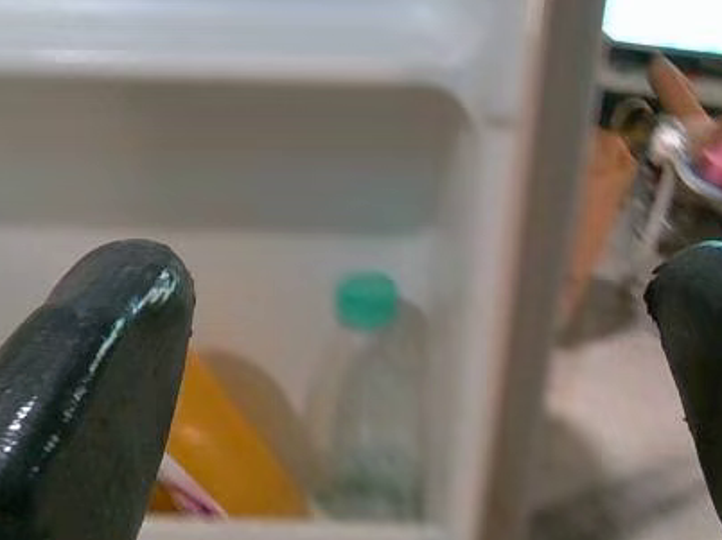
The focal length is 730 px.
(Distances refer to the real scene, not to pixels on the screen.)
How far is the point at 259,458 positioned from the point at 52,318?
12.10 inches

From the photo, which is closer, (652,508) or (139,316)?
(139,316)

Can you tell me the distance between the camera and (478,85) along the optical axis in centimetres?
24.9

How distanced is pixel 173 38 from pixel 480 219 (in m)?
0.14

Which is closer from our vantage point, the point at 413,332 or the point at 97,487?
the point at 97,487

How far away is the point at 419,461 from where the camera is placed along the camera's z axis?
391mm

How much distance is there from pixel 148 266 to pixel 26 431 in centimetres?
3.1

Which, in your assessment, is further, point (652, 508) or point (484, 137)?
point (652, 508)

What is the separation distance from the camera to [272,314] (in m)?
0.38

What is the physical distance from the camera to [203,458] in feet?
1.12

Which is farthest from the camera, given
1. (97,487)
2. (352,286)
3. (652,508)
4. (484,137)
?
(652,508)

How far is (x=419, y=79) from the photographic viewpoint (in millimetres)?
257

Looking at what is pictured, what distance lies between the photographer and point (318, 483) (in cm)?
40.5

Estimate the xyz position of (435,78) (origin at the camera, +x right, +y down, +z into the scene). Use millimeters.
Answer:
(27, -68, 256)

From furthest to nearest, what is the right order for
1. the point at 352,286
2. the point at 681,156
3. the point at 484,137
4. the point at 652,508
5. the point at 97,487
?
1. the point at 681,156
2. the point at 652,508
3. the point at 352,286
4. the point at 484,137
5. the point at 97,487

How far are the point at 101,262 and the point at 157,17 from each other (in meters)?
0.24

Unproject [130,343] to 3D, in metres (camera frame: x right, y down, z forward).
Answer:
(-0.024, 0.008, 0.077)

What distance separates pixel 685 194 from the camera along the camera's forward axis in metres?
1.30

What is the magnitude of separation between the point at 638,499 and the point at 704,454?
0.92 metres

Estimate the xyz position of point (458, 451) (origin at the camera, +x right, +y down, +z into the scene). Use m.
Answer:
(0.043, 0.079, 0.319)

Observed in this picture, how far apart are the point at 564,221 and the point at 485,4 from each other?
5.46 inches

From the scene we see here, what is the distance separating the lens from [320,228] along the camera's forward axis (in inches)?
14.15

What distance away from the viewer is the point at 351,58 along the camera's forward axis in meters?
0.26
